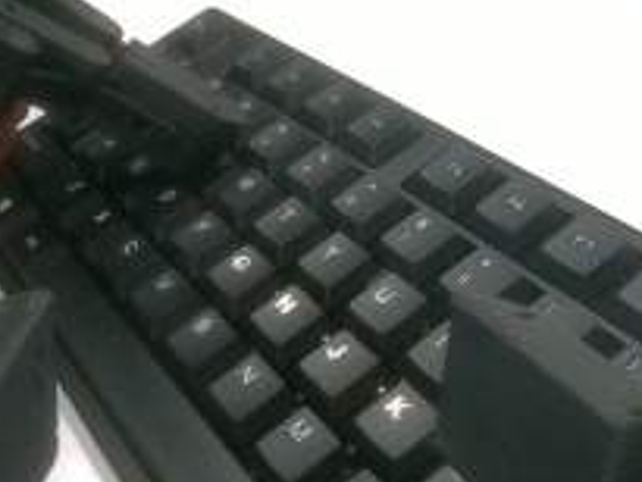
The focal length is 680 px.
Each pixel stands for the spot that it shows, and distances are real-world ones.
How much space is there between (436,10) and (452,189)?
4.91 inches

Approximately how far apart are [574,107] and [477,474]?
169 mm

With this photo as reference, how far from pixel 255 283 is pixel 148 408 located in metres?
0.041

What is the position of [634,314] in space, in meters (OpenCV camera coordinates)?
(0.064, 0.016, 0.156)

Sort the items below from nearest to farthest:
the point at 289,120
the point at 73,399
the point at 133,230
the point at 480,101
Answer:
the point at 73,399 < the point at 133,230 < the point at 289,120 < the point at 480,101

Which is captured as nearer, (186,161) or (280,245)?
(280,245)

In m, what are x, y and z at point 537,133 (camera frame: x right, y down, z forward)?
(0.065, -0.033, 0.229)

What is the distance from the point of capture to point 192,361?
0.160 metres

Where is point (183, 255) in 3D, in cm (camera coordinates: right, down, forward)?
(-3.8, 0.4, 18.4)

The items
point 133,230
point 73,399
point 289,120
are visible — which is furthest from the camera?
point 289,120

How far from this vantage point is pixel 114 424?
6.14 inches

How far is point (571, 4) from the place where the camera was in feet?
0.893

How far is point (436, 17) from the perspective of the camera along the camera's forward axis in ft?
0.916

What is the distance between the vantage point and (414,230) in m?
0.177

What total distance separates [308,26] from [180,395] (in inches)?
7.23

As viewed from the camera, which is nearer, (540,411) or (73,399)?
(540,411)

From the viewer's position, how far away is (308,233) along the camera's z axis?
0.599 feet

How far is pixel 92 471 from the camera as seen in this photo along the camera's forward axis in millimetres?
164

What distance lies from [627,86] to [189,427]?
0.577ft

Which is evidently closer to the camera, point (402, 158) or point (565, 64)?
point (402, 158)

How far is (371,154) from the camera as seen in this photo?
200mm

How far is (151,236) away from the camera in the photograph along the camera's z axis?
0.638 feet

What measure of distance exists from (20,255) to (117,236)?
0.103ft
